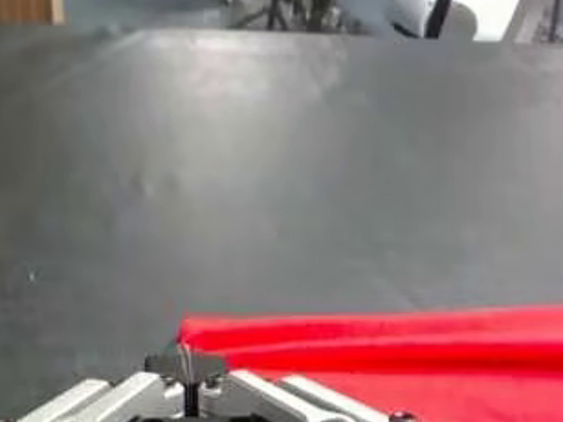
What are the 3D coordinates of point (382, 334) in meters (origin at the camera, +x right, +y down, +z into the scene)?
(0.041, 0.053, 0.268)

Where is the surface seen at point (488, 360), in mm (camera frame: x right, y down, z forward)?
(79, 59, 255)

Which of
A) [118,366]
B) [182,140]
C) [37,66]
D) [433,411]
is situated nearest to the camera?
[118,366]

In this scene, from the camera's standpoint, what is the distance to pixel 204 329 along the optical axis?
0.255 metres

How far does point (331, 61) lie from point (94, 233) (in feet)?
0.926

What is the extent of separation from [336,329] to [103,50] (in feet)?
0.958

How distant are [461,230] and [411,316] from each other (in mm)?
95

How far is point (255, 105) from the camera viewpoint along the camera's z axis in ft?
1.353

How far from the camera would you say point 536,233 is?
1.149ft

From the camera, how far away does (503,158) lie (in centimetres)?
41.3

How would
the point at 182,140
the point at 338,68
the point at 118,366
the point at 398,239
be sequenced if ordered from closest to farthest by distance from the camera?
the point at 118,366 < the point at 398,239 < the point at 182,140 < the point at 338,68

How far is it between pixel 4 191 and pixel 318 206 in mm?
165

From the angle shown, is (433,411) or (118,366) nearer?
(118,366)

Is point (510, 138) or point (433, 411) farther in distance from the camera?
point (510, 138)

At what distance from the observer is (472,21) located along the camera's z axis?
273.1 centimetres

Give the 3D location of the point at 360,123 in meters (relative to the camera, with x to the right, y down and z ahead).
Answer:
(0.050, -0.057, 0.417)

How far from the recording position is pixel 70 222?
0.279 meters

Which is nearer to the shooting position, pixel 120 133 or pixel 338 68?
pixel 120 133

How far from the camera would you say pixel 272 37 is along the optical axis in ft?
1.687

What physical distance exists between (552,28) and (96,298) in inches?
130.32

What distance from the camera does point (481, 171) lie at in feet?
1.297

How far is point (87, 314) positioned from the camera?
23.6 centimetres

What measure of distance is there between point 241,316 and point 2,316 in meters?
0.098
